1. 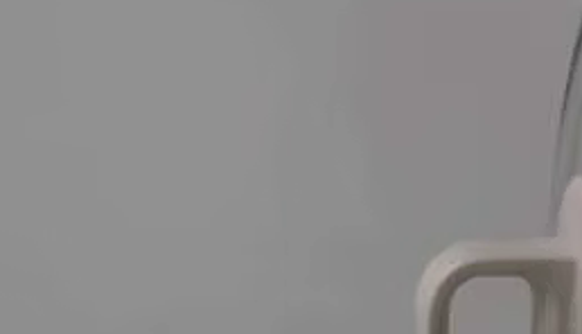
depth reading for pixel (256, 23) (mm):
545
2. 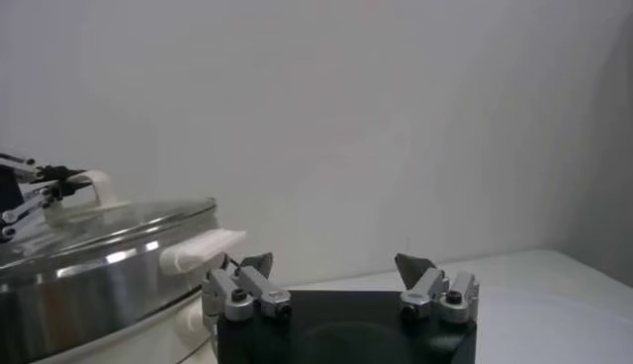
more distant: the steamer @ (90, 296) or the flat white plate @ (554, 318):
flat white plate
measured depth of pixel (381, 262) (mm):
665
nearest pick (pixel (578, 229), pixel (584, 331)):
pixel (584, 331)
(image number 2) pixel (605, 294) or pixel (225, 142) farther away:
pixel (225, 142)
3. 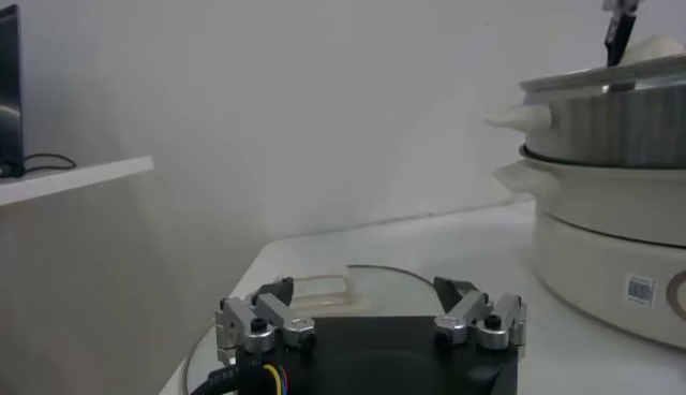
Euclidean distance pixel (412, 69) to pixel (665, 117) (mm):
443
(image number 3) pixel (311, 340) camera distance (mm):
152
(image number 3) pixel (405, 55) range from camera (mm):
617
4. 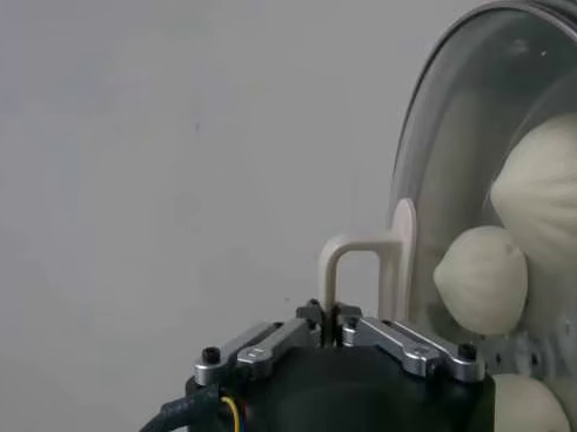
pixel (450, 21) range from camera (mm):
505
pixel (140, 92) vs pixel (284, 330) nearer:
pixel (284, 330)
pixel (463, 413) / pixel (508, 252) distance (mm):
150
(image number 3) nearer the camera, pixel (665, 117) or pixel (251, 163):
pixel (665, 117)
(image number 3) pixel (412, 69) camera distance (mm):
623
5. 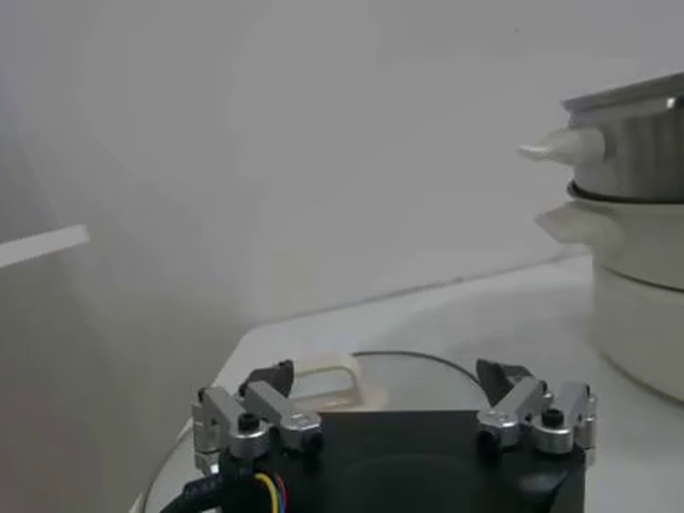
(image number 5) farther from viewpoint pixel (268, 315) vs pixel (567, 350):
pixel (268, 315)
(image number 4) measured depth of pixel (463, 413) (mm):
128
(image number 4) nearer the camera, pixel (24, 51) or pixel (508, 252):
pixel (508, 252)
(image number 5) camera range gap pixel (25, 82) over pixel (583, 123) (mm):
322
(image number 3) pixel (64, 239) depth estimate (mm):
733
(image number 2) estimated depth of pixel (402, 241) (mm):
656
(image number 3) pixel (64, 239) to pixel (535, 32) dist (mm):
991
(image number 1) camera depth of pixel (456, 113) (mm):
527
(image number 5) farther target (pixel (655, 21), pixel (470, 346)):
pixel (655, 21)
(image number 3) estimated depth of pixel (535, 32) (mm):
598
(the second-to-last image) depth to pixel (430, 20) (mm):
506
